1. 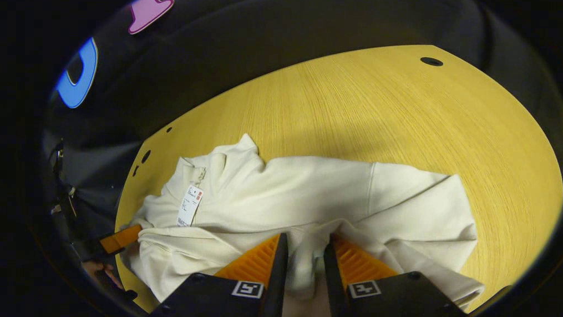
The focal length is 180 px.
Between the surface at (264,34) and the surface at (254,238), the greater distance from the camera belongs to the surface at (264,34).
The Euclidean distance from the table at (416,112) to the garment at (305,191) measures 19.3 centimeters.
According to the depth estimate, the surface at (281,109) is 29.6 centimeters from the camera.
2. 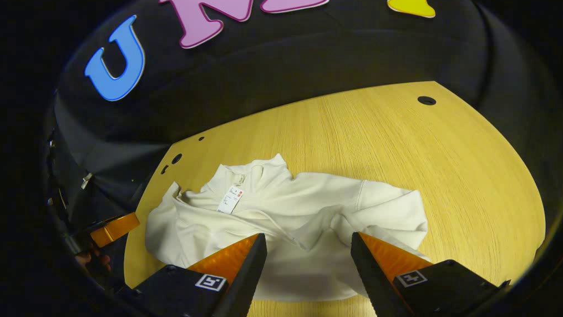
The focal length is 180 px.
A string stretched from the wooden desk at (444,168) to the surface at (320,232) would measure 25.2 centimeters.
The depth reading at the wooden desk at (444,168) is 21.4 centimeters.
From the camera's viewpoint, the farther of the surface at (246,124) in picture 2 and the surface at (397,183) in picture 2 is the surface at (246,124) in picture 2.
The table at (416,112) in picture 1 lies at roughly 18.4 centimeters from the camera.
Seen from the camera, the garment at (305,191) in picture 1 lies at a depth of 18.3 centimeters.
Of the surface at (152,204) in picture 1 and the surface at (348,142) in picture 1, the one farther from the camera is the surface at (152,204) in picture 1.
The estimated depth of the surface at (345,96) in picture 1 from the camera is 25.6 centimeters.
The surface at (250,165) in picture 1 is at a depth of 22.2 centimeters.
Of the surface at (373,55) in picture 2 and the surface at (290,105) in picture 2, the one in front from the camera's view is the surface at (373,55) in picture 2.
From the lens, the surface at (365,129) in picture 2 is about 35.7 centimeters away.
